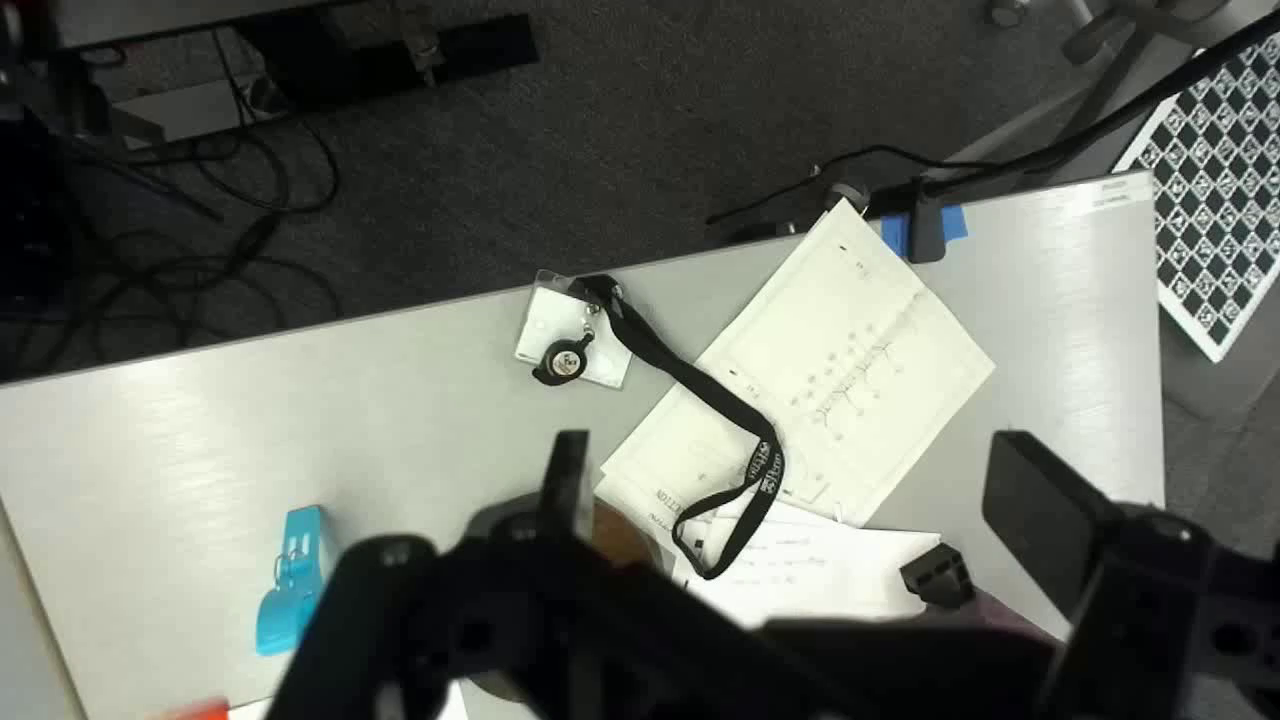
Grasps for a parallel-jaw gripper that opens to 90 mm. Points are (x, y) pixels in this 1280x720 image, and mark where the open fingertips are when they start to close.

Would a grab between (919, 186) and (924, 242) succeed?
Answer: No

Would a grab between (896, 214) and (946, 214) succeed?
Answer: Yes

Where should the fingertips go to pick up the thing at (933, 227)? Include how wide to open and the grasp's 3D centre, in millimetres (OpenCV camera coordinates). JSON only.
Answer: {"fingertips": [[892, 221], [950, 220]], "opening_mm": 53, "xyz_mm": [225, -113, 592]}

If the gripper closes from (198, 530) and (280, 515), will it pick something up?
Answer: No

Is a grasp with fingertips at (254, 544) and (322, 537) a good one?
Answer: No

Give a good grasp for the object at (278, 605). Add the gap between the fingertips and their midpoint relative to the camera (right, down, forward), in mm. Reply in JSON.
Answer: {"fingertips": [[245, 597], [327, 583]], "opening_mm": 47, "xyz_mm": [-219, 141, 451]}

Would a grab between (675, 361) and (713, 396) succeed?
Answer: No

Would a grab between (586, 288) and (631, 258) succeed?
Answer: No

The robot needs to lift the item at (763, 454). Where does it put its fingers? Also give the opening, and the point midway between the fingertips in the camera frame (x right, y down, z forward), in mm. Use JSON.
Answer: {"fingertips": [[672, 396], [715, 362]], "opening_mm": 43, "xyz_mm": [40, 14, 571]}

